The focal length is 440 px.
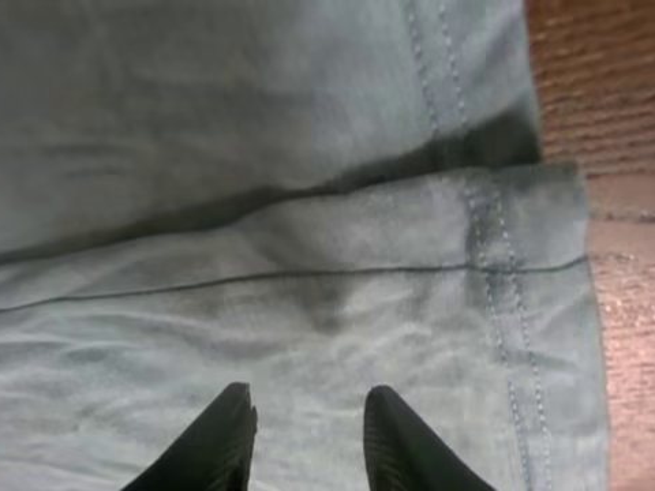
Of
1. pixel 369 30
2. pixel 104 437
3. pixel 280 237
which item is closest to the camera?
pixel 369 30

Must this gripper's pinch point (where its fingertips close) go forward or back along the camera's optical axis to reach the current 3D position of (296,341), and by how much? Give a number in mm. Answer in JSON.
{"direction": "forward", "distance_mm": 25}

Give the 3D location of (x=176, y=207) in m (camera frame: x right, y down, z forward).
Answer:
(-0.038, -0.009, 0.110)

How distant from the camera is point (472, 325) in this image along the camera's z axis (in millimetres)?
112

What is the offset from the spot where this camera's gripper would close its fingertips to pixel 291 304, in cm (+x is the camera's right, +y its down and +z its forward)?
(-0.5, -1.9, 2.0)

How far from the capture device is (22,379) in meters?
0.136

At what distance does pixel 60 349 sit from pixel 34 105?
7.1 cm

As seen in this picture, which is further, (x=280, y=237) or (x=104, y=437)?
(x=104, y=437)

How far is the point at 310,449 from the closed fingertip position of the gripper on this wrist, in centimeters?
5.2

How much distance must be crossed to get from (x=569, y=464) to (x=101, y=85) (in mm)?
159

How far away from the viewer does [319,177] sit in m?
0.103

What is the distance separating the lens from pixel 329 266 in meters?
0.110

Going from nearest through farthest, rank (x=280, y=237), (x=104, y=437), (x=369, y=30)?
(x=369, y=30), (x=280, y=237), (x=104, y=437)

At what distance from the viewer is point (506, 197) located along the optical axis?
9.8cm

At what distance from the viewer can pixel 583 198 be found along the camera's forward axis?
98 mm

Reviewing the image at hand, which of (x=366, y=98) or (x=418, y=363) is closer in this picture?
(x=366, y=98)

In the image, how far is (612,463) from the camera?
0.418 feet

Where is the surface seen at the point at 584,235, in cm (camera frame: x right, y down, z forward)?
(5.8, -0.2, 10.1)

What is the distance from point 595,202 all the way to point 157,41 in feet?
0.338

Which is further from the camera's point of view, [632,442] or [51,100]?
[632,442]

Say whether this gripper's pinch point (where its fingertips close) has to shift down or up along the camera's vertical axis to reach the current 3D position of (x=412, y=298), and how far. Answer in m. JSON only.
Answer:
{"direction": "up", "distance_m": 0.022}

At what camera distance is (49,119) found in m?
0.104

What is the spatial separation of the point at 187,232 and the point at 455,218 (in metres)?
0.065

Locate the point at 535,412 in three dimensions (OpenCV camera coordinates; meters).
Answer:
(0.056, 0.045, 0.122)

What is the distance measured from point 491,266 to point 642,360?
0.160 ft

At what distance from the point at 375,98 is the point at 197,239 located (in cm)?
5.5

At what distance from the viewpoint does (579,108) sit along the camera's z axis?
9.4 centimetres
